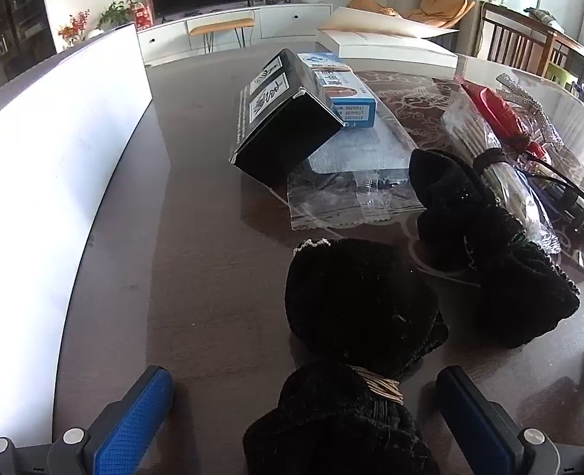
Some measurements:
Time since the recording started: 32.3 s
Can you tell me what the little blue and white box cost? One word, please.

Unknown

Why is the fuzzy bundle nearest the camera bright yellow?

It's black, not yellow.

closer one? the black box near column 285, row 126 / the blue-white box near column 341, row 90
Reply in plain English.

The black box, it seems.

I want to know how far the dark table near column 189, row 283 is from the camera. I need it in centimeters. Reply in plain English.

14.4 centimeters or so.

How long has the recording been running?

32.3 seconds

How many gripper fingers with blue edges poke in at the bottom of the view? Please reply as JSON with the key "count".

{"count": 2}

